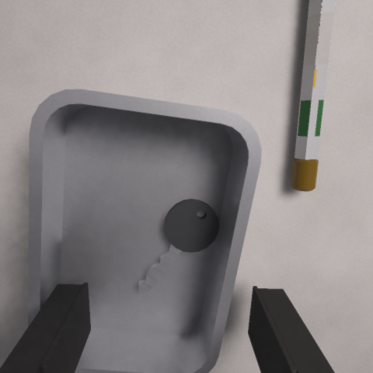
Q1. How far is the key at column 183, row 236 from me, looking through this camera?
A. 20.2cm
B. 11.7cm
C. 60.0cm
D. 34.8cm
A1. B.

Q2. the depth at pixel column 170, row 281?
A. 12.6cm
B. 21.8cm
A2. A.

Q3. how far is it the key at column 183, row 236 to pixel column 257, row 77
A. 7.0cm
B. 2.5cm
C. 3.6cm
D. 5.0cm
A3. A.

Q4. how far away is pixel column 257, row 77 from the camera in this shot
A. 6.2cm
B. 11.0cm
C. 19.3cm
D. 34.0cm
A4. B.

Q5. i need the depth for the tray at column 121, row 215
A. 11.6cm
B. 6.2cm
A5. A.

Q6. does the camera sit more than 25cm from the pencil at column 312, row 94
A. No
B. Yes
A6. A.

